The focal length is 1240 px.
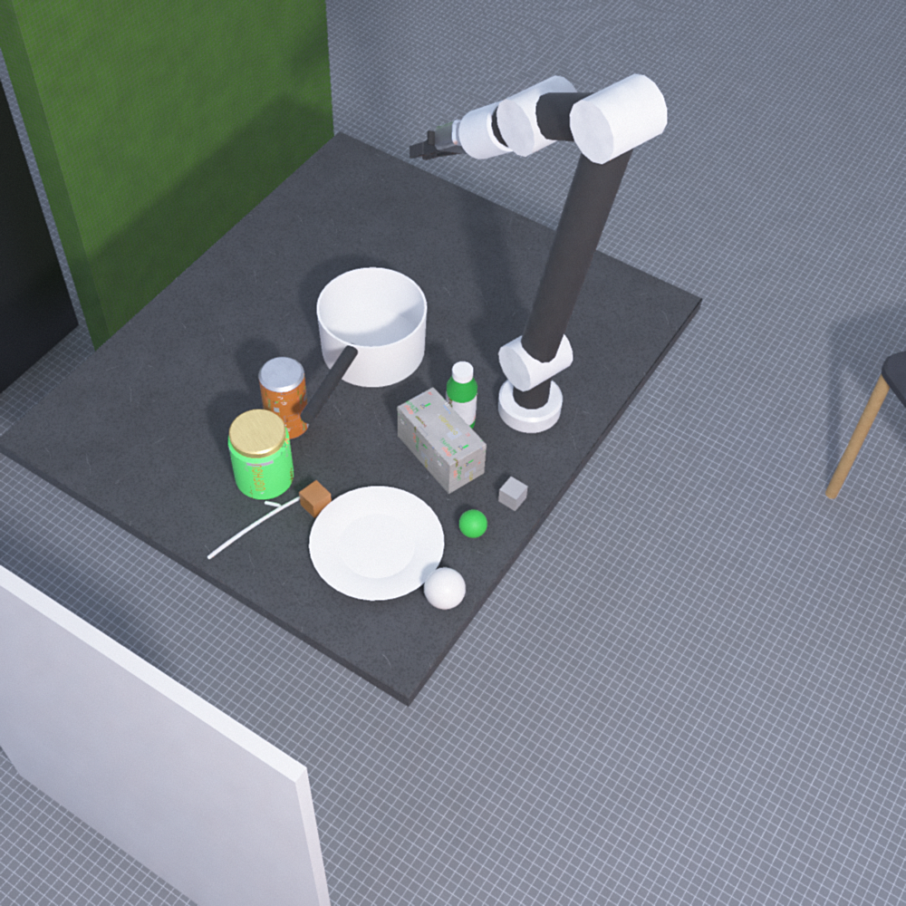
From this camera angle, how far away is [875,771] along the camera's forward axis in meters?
2.485

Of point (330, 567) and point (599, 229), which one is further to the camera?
point (330, 567)

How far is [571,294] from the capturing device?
5.423 feet

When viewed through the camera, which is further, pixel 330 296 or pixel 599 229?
pixel 330 296

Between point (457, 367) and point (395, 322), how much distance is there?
0.251m

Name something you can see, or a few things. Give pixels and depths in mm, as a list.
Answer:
- pot (368, 322): 2027 mm
- box (441, 439): 1803 mm

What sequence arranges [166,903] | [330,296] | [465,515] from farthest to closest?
[166,903]
[330,296]
[465,515]

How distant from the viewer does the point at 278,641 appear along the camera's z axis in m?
2.621

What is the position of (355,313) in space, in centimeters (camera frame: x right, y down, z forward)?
(-16.0, -23.0, 203.9)

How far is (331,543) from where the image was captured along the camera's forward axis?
1.769 meters

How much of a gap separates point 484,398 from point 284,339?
1.124ft

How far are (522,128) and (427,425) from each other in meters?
0.479

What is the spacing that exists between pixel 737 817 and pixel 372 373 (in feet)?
3.886

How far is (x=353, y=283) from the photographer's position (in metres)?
1.988

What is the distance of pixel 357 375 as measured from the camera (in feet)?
6.343

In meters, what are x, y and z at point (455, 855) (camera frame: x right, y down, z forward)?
(0.004, 0.767, 2.362)

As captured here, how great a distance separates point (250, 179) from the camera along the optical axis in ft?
10.367

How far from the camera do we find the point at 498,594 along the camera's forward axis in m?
2.703
